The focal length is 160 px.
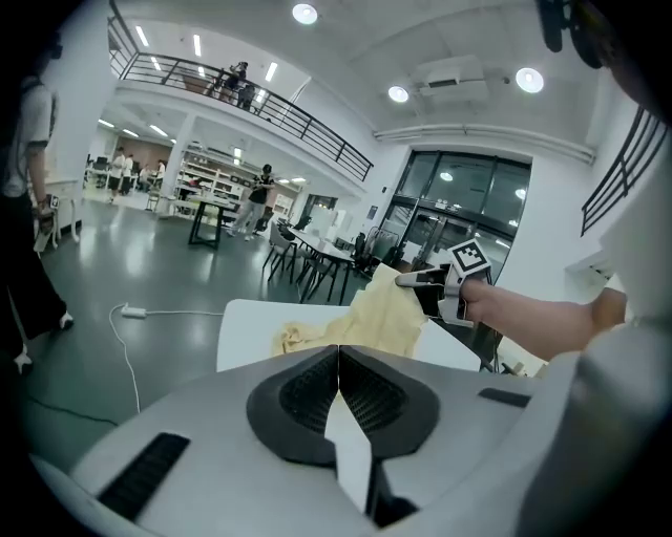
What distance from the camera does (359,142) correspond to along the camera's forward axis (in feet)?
15.029

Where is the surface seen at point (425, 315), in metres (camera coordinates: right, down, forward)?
(0.196, 0.105, 0.320)

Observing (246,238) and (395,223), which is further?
(395,223)

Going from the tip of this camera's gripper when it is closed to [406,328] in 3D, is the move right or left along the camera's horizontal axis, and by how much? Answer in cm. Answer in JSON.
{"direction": "right", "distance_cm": 14.4}

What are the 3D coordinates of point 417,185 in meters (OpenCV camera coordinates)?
(2.499, -2.600, 4.354)

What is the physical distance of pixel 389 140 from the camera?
15.125ft

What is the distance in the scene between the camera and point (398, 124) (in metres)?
3.937

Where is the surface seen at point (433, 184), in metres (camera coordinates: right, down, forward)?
(2.821, -2.483, 3.971)

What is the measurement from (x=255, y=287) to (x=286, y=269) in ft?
3.333

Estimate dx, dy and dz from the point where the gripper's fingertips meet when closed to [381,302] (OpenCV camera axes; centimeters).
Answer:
(9.3, 2.6, 24.2)

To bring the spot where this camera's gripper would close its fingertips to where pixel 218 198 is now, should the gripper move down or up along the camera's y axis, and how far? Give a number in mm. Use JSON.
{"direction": "up", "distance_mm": 1170}

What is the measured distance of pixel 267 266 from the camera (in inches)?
102.78

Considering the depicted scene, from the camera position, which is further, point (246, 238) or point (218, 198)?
point (246, 238)

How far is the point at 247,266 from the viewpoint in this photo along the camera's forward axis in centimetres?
227.1

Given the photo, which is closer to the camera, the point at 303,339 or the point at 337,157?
the point at 303,339

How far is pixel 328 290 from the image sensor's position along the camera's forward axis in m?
2.791

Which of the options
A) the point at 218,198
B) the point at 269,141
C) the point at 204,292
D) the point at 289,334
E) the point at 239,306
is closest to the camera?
the point at 289,334

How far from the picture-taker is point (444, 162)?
368.5cm

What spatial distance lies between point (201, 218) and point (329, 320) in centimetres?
308.2

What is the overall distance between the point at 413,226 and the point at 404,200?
0.893 m

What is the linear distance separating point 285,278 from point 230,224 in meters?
3.336

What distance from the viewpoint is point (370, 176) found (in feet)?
17.248

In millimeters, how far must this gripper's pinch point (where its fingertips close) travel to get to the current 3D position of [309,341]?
297

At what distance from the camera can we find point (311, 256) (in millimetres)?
2499

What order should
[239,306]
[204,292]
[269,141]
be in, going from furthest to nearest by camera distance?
1. [269,141]
2. [204,292]
3. [239,306]

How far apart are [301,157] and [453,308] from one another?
15.975 ft

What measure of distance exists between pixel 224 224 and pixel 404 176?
5.872 metres
